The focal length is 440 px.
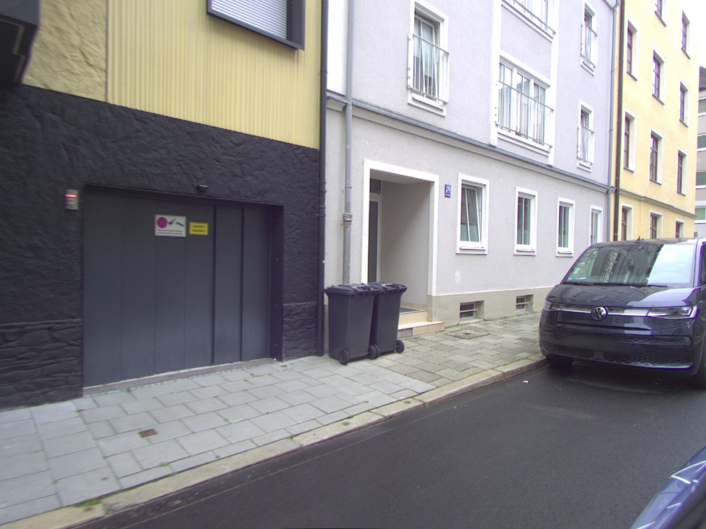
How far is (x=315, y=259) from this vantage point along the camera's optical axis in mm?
6564

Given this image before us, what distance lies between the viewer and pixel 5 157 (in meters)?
3.94

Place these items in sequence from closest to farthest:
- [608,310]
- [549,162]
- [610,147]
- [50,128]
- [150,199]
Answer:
[50,128] < [150,199] < [608,310] < [549,162] < [610,147]

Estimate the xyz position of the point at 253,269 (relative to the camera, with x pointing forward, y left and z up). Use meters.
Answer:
(6.18, 1.43, -0.07)

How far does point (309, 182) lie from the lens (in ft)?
21.1

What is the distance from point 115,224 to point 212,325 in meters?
1.74

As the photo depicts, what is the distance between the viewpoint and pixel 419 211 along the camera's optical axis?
349 inches

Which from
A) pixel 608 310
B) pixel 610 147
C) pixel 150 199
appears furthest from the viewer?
pixel 610 147

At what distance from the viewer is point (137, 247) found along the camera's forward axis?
5139 millimetres

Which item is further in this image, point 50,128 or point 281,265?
point 281,265

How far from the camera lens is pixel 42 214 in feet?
13.7

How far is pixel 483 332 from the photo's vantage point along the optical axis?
27.3ft

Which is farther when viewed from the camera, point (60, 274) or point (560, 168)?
point (560, 168)

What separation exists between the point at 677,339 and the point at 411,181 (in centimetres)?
516

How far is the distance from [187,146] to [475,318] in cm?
691

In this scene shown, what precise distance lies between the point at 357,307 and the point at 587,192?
1064 cm

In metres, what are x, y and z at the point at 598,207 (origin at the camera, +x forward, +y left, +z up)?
(14.43, -7.88, 1.75)

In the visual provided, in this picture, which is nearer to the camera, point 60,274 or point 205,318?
point 60,274

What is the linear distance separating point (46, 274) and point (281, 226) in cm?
297

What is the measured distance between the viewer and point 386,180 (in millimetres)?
9504

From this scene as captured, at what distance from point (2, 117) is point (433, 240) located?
6.78 metres

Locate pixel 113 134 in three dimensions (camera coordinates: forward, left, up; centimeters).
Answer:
(460, 258, 135)

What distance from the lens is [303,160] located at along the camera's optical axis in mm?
6329
